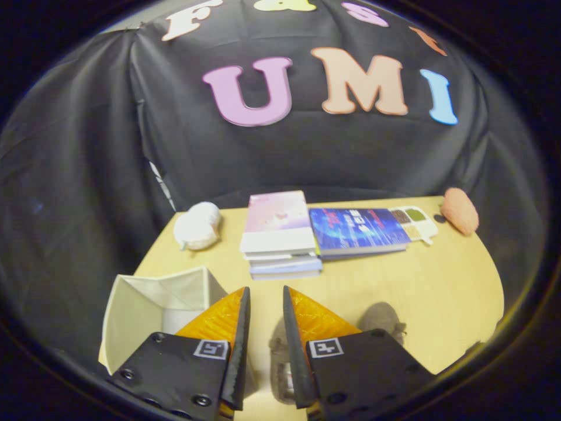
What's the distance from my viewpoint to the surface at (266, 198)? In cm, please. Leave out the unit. 60.5
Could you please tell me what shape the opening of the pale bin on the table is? Roughly rectangular
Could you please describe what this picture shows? A gripper with orange-lined fingers reaches over a light-coloured table holding books, a pale bin, a white soft-looking object and some grey items, with a black cloth and colourful letters behind.
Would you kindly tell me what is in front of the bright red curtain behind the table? The curtain is black, with colourful letters on it.
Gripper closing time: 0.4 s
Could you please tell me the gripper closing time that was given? 0.4 s
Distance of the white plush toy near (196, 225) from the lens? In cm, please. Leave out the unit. 51.7
